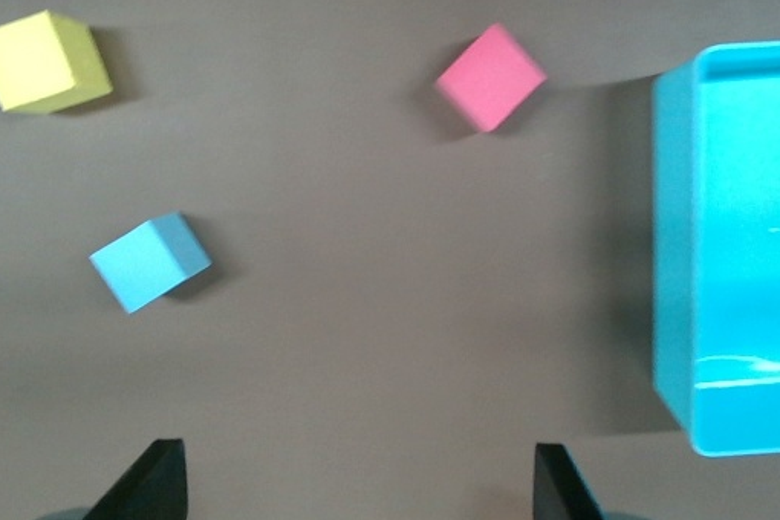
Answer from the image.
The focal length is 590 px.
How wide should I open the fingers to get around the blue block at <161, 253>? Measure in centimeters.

around 5.6cm

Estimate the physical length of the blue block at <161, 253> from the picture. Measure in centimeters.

around 8.1cm

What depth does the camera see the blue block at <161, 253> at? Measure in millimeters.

around 483mm

